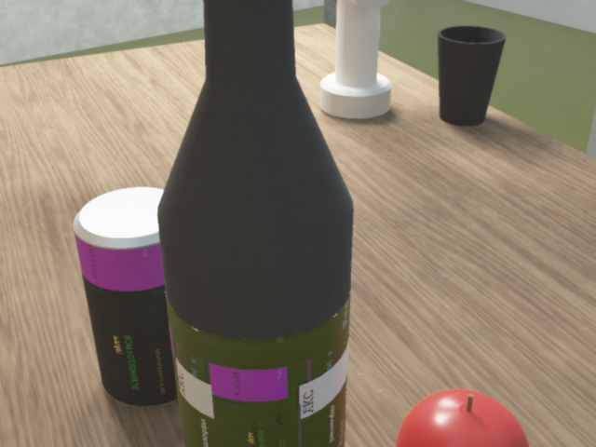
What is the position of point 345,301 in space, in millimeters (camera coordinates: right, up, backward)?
(19, -31, -286)

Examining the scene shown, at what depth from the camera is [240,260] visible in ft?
0.817

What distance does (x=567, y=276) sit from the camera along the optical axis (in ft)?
1.860

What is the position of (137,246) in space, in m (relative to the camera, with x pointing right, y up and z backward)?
(-0.085, -0.012, -0.383)

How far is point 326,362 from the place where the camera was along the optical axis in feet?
0.941

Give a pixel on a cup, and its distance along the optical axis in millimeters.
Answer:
(467,72), 791 millimeters

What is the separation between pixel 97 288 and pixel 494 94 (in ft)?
10.430

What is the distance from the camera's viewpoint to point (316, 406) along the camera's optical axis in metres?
0.294

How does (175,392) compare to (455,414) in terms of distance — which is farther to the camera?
(175,392)

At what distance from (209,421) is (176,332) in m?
0.040

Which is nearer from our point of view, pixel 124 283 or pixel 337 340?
pixel 337 340

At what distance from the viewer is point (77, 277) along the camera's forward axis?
22.38 inches

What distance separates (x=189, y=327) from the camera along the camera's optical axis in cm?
27.5

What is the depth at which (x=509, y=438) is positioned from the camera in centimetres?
34.8

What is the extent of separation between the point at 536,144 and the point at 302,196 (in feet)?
1.959

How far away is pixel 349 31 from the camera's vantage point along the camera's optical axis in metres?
0.811

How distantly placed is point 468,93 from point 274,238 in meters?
0.610

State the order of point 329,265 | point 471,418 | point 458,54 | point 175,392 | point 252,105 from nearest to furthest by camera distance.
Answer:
point 252,105 < point 329,265 < point 471,418 < point 175,392 < point 458,54
